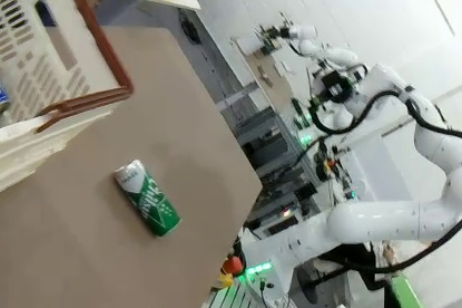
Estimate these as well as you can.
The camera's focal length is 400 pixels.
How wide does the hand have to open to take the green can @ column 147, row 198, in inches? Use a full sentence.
From the image, the width of the green can @ column 147, row 198 is estimated at 2.1 inches.
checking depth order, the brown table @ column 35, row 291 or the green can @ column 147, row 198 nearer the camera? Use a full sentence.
Out of the brown table @ column 35, row 291 and the green can @ column 147, row 198, closest to the camera is the brown table.
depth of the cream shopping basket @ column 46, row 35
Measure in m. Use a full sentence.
The range from the camera to the cream shopping basket @ column 46, row 35 is 0.422 meters.
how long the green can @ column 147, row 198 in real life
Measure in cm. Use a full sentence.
Judging from the image, the green can @ column 147, row 198 is about 13.5 centimeters long.
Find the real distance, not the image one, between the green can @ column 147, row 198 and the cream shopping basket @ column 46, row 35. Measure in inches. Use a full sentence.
The segment joining the green can @ column 147, row 198 and the cream shopping basket @ column 46, row 35 has a length of 12.5 inches.
